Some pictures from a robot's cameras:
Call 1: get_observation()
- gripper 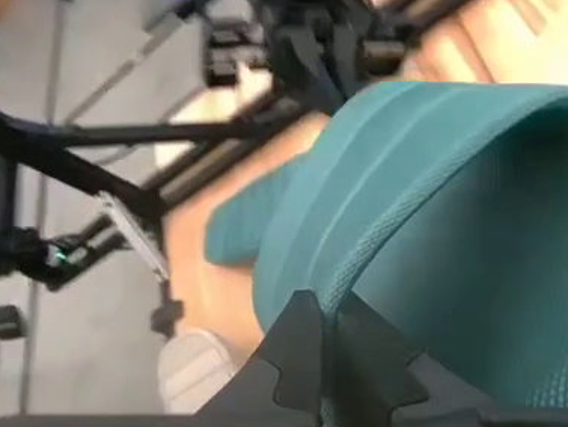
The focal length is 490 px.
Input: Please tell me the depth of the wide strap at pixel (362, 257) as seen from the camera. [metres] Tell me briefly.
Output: The wide strap at pixel (362, 257) sits about 0.095 metres away.
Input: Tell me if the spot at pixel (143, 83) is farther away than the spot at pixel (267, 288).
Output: yes
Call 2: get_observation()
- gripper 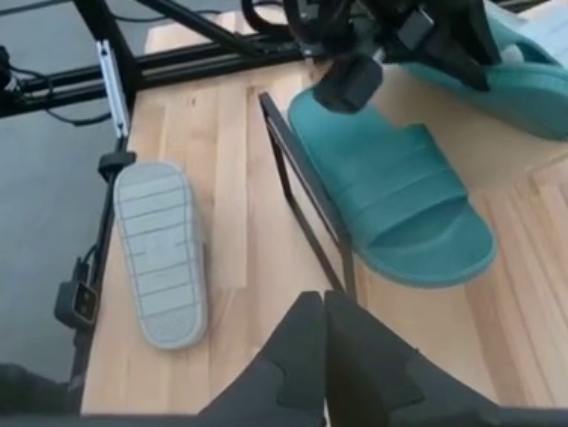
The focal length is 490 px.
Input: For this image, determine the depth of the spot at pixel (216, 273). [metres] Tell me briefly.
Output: Roughly 0.617 metres from the viewpoint.
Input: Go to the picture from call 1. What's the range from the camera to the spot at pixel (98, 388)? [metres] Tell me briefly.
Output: Maybe 2.034 metres.
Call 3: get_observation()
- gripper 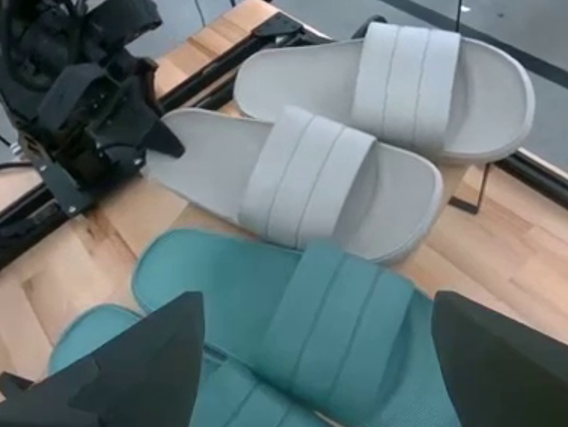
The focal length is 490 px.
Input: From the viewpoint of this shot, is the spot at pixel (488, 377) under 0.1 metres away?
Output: yes
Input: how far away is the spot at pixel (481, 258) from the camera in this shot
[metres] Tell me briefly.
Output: I'd estimate 0.518 metres.
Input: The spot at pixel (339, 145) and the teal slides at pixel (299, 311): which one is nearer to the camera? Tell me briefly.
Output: Closer: the teal slides at pixel (299, 311)
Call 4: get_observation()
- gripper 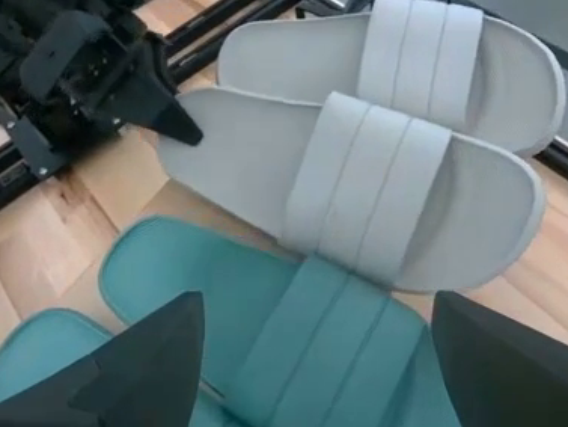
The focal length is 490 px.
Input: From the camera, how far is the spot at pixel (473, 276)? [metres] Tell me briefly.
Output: It's about 0.279 metres away.
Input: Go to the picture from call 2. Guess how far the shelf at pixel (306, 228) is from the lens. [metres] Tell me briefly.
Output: Approximately 0.626 metres.
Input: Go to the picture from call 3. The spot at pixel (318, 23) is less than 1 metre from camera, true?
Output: no
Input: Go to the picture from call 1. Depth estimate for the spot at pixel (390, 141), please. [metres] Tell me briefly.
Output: Estimated at 0.108 metres.
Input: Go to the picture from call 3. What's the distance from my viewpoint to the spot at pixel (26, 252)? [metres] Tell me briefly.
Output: Approximately 0.648 metres.
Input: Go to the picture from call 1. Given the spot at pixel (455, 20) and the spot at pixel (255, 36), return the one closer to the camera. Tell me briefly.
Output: The spot at pixel (255, 36), it seems.
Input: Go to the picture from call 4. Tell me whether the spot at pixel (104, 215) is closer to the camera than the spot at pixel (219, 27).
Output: yes
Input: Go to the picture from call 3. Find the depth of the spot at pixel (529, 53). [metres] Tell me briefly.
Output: The depth is 1.777 metres.
